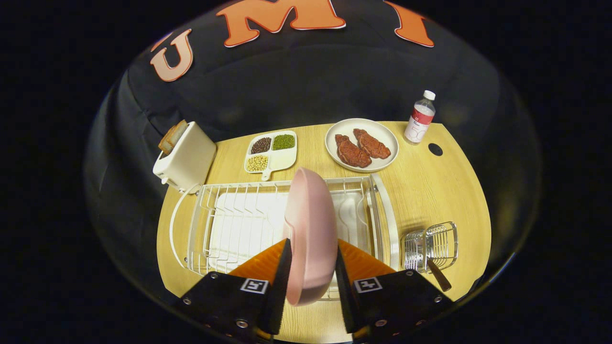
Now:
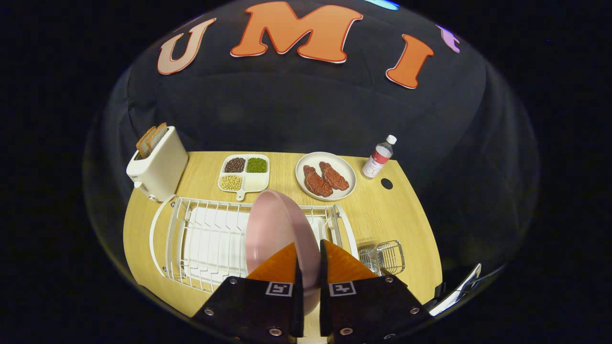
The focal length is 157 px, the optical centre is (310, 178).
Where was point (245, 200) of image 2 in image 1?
[271, 179]
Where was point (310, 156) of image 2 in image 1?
[342, 124]
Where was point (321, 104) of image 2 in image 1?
[339, 68]
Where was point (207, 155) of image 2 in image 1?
[234, 141]
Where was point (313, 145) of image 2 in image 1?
[345, 115]
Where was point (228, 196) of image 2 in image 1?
[254, 177]
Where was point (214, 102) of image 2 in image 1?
[228, 90]
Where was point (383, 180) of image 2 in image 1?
[431, 146]
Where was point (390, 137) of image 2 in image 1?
[427, 93]
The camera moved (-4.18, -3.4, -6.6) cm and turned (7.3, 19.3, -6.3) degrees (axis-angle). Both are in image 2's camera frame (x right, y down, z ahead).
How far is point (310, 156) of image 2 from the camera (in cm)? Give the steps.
In image 1: (342, 124)
Lens distortion: too large to triangulate
Estimated depth ≈ 52.0 cm
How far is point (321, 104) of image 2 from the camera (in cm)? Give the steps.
In image 1: (339, 68)
Lens distortion: too large to triangulate
Estimated depth ≈ 46.4 cm
